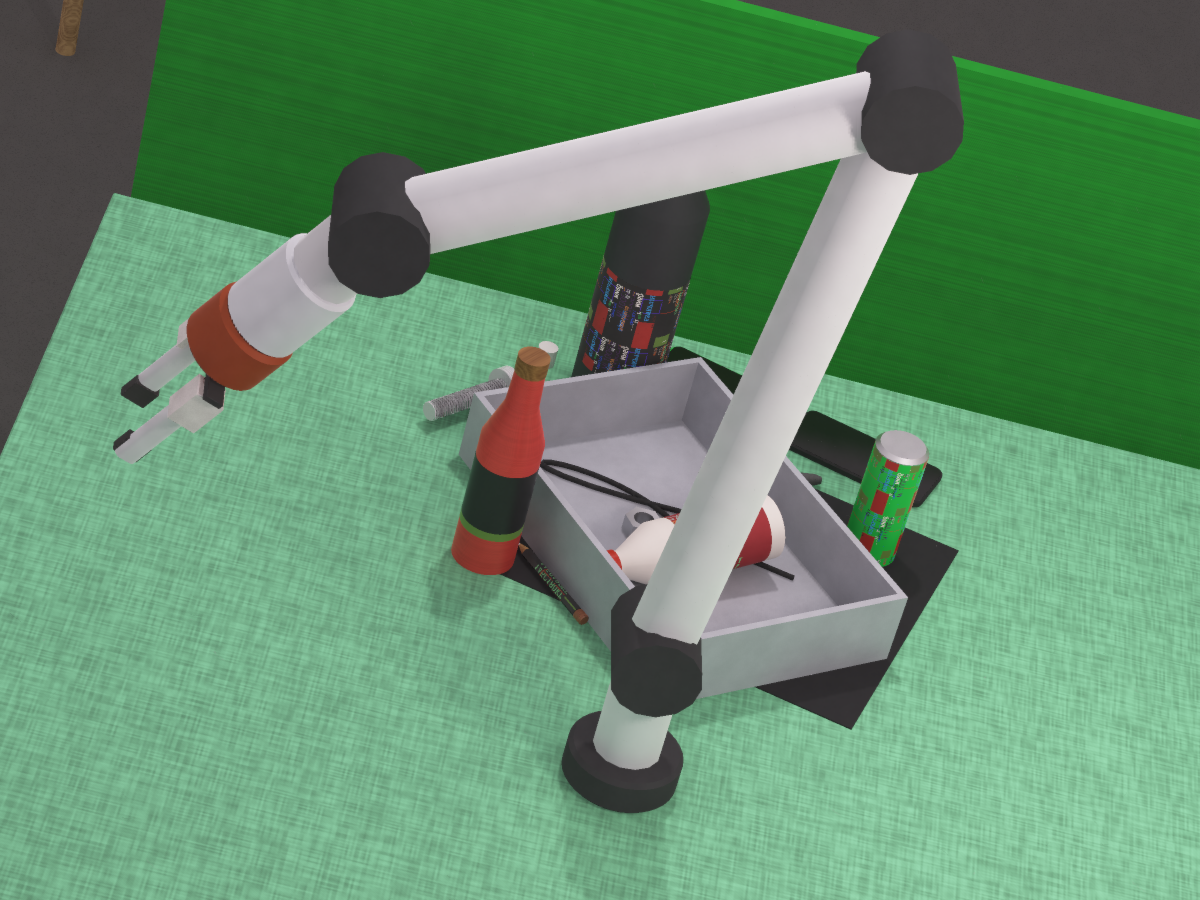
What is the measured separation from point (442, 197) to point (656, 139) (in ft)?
0.557

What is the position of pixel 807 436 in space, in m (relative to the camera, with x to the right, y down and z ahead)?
(0.208, -0.014, 3.812)

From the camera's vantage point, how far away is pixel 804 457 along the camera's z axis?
12.455 feet

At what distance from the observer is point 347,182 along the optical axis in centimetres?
294.1

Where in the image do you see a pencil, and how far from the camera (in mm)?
[554,585], 3523 mm

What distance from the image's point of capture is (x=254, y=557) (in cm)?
347.5

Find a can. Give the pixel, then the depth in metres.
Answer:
(888,493), 3.612 metres

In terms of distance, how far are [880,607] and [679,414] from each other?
0.378 m

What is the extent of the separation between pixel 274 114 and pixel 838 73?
611 mm

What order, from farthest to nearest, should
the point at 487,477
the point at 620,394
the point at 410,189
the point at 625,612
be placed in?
the point at 620,394, the point at 487,477, the point at 625,612, the point at 410,189

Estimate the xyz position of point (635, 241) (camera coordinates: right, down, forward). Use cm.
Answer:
(3.4, -20.1, 366.3)

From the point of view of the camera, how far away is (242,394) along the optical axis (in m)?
3.671

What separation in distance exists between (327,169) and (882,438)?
0.817 meters

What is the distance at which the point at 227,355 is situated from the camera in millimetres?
3006

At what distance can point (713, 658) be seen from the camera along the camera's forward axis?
3.426 m

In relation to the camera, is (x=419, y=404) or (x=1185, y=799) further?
(x=419, y=404)

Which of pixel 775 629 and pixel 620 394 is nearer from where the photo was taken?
pixel 775 629

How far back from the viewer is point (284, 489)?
3.566 meters

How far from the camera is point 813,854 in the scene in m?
3.319
